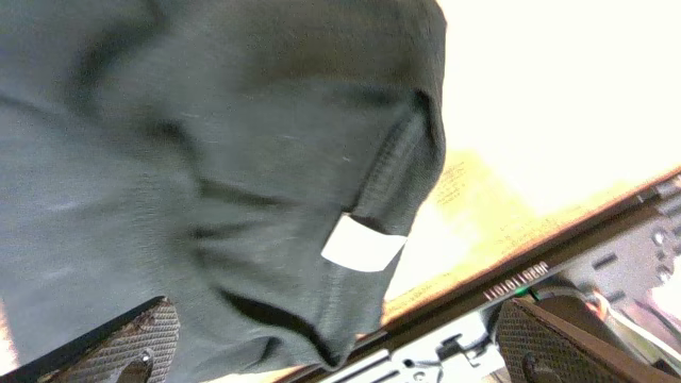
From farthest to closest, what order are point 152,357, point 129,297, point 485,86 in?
point 129,297, point 485,86, point 152,357

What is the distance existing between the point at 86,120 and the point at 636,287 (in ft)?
1.141

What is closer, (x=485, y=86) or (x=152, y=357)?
(x=152, y=357)

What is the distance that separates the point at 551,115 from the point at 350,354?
0.675 ft

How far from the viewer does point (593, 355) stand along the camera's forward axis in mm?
62

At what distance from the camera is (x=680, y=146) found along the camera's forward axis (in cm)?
22.4

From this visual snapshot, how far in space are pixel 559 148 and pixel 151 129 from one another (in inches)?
9.16

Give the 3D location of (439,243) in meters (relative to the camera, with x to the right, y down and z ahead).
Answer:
(0.069, 0.036, 0.233)

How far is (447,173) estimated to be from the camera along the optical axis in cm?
20.9

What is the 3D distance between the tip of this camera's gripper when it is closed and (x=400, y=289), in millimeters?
154

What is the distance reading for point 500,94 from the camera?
0.190 m

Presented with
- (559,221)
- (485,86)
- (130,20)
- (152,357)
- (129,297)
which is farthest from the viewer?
(559,221)

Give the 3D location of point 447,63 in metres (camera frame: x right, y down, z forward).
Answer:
(0.057, -0.066, 0.179)

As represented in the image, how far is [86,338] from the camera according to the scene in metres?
0.067

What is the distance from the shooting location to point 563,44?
0.182 meters

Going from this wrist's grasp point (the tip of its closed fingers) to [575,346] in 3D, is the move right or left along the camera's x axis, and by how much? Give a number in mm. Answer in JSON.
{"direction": "right", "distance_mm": 46}

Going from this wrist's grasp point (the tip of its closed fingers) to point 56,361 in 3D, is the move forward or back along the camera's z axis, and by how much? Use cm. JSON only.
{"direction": "back", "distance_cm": 3.5}

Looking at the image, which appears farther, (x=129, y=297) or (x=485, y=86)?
(x=129, y=297)

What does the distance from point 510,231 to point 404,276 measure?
78 millimetres

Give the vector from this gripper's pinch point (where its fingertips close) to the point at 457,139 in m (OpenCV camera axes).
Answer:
(0.069, -0.064, 0.105)

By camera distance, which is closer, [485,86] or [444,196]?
[485,86]

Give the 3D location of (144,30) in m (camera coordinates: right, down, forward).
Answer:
(-0.085, -0.070, 0.150)

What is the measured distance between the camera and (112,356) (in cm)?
6.9

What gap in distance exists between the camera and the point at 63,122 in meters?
0.162

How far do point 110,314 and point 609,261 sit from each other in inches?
12.68

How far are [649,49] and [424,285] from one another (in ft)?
0.622

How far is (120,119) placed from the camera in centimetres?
16.5
